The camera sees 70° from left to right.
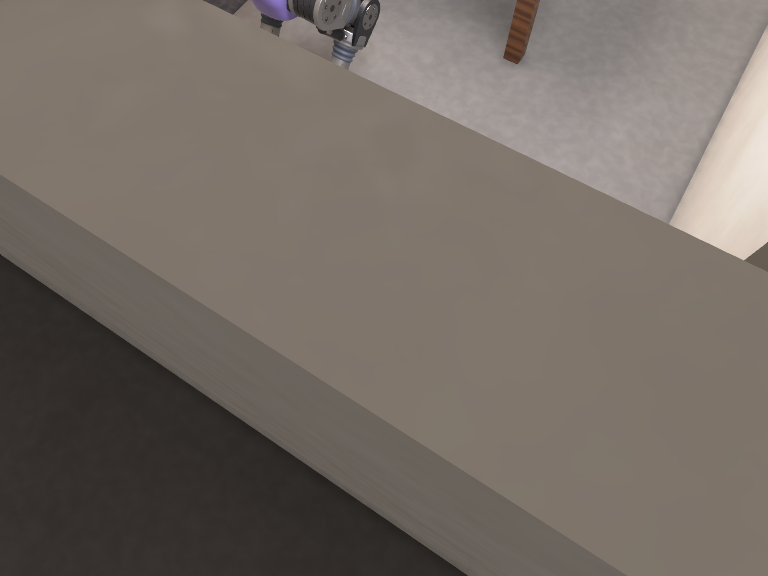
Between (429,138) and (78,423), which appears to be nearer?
(429,138)

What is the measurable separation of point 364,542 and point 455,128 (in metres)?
1.609

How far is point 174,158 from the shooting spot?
0.554 ft

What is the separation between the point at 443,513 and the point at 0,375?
6.522ft

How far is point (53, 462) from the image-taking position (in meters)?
1.677

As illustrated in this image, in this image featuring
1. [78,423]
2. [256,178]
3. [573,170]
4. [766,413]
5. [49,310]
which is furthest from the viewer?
[573,170]

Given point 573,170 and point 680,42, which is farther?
point 680,42

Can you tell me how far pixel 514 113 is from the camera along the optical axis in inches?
86.52

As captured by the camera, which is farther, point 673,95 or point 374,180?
point 673,95

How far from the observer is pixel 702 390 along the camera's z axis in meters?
0.139

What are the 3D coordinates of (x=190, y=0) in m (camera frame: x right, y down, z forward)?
(-0.069, -0.102, 0.196)

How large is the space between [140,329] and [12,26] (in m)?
0.347

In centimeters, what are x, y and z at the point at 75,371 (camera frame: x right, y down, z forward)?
(-99.9, 27.0, 179.1)

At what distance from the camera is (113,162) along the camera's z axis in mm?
168

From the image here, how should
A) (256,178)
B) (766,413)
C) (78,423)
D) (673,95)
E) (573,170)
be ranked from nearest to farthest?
(766,413) < (256,178) < (78,423) < (573,170) < (673,95)

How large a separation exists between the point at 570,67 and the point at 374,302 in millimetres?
2457

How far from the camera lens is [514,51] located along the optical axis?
7.389ft

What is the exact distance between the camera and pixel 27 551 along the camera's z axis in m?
1.579

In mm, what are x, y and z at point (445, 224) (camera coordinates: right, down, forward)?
(18, -18, 158)

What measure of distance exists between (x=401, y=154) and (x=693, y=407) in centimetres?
10.5

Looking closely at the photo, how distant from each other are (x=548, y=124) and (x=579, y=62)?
363mm

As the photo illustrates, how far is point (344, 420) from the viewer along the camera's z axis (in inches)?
7.25

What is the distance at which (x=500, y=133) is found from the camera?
215.9 cm
